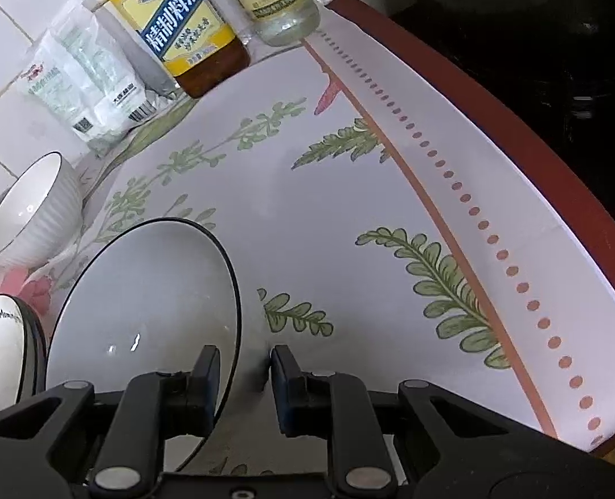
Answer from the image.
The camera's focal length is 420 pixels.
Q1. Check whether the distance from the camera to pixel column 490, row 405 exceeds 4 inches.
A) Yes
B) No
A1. A

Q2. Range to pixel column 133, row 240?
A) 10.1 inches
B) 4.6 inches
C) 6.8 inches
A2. C

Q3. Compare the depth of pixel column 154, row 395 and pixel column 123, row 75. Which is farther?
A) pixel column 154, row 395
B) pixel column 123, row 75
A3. B

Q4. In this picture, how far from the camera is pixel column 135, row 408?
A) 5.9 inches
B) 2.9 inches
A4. B

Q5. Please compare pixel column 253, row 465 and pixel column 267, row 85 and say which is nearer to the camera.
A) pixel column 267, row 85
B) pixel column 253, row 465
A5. B

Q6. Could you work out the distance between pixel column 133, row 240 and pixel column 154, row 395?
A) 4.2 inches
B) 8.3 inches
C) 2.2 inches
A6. A

